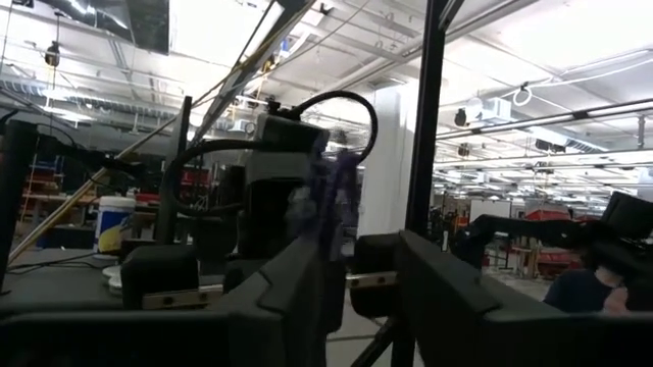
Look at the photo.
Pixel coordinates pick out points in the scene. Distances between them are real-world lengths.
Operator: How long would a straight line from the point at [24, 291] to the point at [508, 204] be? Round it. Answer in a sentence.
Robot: The 3D distance between the point at [24, 291] and the point at [508, 204] comes to 5.2m.
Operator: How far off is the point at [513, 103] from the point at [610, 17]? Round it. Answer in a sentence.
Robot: A straight line from the point at [610, 17] to the point at [513, 103] would be 1.5m long.
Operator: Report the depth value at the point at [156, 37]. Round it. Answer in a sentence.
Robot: The distance from the camera to the point at [156, 37] comes out to 3.2m.
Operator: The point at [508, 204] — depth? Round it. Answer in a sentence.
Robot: The point at [508, 204] is at a depth of 4.8m.
